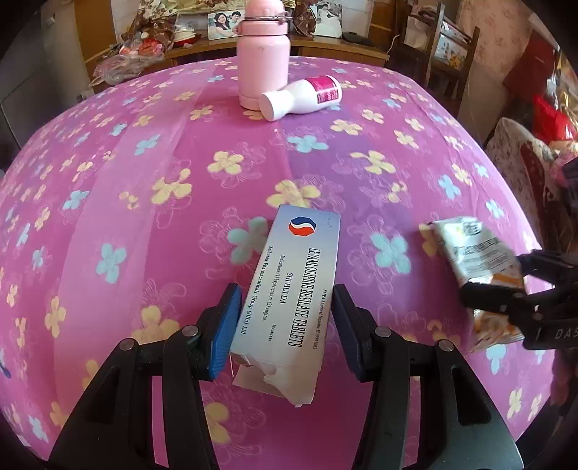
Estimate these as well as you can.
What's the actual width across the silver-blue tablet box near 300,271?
4.4 cm
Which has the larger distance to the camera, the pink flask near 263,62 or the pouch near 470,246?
the pink flask
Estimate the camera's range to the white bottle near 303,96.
23.7 cm
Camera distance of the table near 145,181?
19.6 cm
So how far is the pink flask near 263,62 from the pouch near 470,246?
29.7 cm
